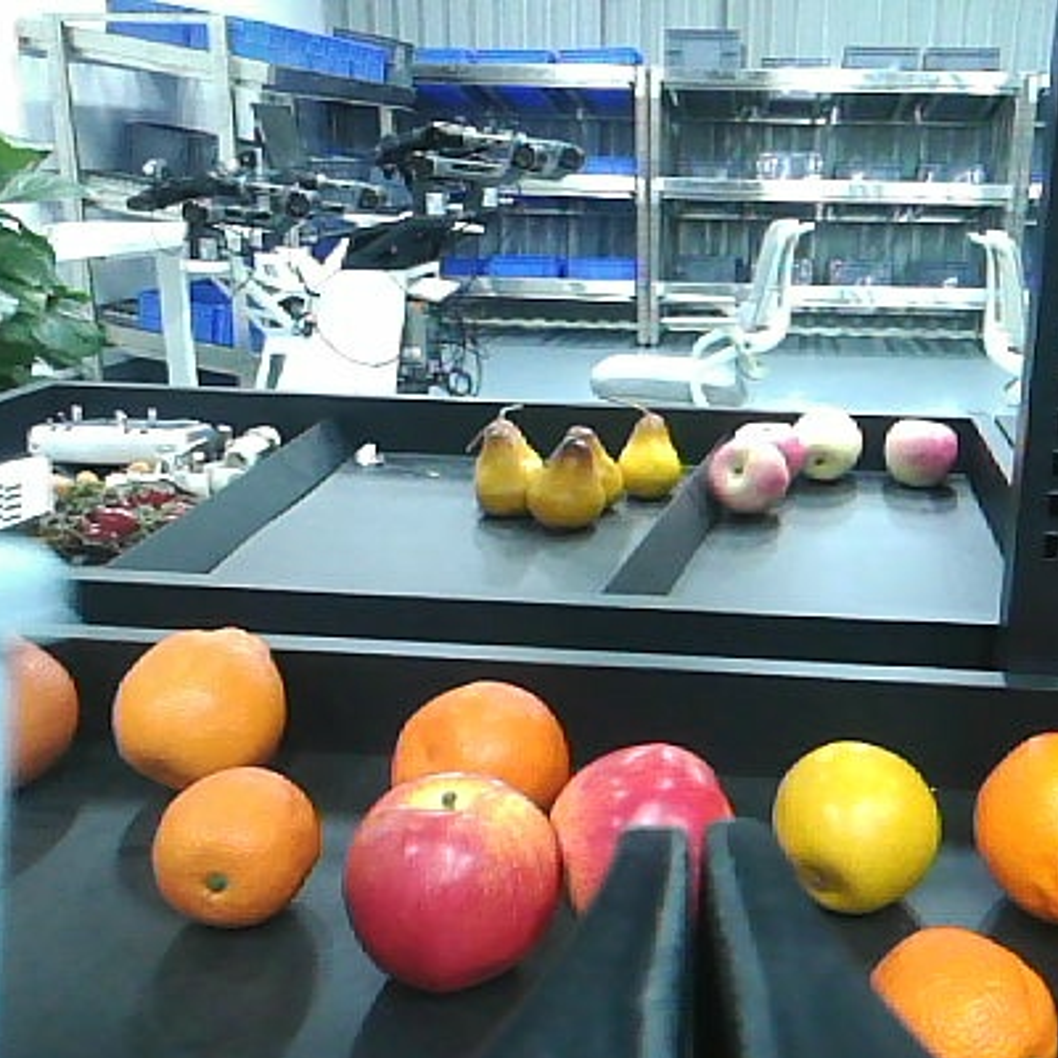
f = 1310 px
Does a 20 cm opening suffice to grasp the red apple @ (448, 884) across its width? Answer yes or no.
Yes.
